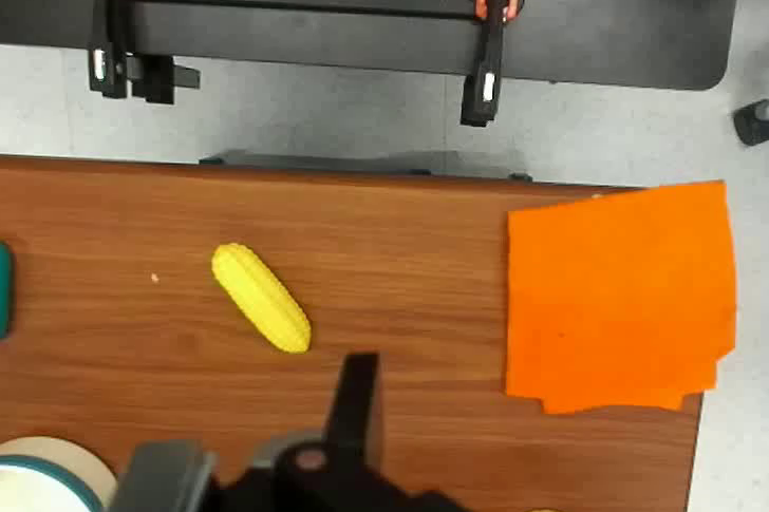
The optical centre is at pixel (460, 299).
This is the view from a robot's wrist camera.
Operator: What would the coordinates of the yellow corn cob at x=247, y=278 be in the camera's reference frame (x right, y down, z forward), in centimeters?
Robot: [-14.2, -1.4, 52.3]
